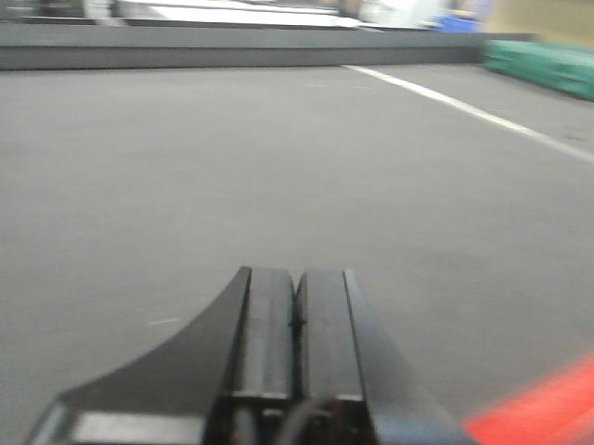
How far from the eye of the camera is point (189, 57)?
1120 mm

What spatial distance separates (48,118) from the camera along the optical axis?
62.0 cm

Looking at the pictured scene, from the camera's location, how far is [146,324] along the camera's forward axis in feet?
0.96

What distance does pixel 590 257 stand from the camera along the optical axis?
1.177 ft

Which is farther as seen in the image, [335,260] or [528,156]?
[528,156]

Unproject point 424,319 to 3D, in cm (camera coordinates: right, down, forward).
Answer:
(9.2, 7.8, 30.6)

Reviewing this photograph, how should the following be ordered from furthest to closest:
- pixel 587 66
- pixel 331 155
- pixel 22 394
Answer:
pixel 587 66, pixel 331 155, pixel 22 394

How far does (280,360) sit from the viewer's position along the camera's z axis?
8.7cm

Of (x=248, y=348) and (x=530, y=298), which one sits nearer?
(x=248, y=348)

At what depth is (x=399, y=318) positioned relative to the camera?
11.97 inches

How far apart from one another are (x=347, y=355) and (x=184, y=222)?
33.5 cm

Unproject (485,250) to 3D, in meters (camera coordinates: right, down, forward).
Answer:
(0.169, 0.041, 0.390)

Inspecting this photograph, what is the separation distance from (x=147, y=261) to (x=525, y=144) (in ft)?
2.23

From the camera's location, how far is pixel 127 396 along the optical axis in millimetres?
64

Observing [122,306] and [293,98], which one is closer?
[122,306]

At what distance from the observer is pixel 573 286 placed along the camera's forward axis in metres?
0.35

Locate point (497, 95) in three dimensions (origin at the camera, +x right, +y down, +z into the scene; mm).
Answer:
(554, -279, 1212)

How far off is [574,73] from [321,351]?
1.54m

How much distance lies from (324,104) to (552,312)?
598 millimetres

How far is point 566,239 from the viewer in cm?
40.5

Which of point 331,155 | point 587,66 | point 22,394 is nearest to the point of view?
point 22,394

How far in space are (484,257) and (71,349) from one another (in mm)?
313

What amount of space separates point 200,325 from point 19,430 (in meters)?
0.24
